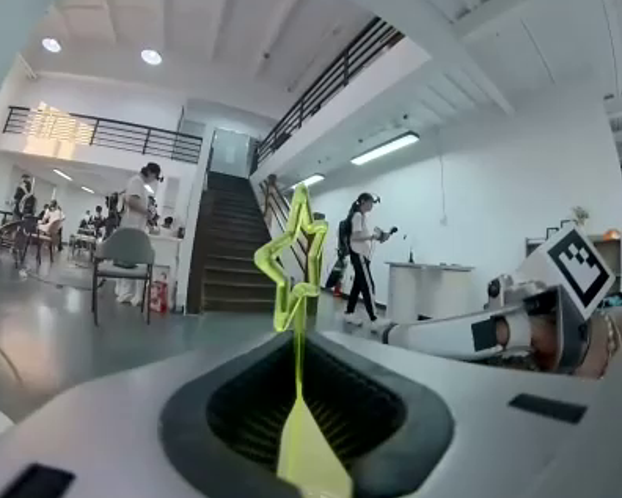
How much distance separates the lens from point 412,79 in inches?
67.79

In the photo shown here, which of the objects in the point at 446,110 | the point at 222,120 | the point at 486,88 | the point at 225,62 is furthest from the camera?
the point at 222,120

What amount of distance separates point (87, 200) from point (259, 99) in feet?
18.61

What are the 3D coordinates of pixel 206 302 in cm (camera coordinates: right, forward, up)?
(-112.7, 245.5, -60.3)

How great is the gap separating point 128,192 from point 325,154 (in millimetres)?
3074

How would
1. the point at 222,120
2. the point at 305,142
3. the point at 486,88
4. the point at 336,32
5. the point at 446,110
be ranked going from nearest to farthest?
the point at 486,88
the point at 446,110
the point at 305,142
the point at 336,32
the point at 222,120

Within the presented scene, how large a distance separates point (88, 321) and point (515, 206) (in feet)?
13.02

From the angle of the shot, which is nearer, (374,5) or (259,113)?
(374,5)

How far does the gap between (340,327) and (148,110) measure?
688.0 centimetres

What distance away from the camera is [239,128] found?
6.89m

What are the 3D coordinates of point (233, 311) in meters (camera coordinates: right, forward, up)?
(-0.864, 2.588, -0.722)

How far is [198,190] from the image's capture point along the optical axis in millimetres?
2258

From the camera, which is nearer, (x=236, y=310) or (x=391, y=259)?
(x=236, y=310)

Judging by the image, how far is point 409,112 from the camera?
8.302ft

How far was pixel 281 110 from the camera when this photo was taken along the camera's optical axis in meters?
6.56

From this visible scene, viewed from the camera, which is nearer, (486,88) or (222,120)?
(486,88)

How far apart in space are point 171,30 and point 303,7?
11.168 ft

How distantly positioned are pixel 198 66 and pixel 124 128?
2.71 metres

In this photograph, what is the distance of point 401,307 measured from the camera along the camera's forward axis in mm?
2769

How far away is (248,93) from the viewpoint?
599.2 cm

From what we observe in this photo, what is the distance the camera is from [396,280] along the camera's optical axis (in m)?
2.83

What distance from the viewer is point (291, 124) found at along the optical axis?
4323mm

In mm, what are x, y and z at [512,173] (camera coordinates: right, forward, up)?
(2093, 1976, 710)
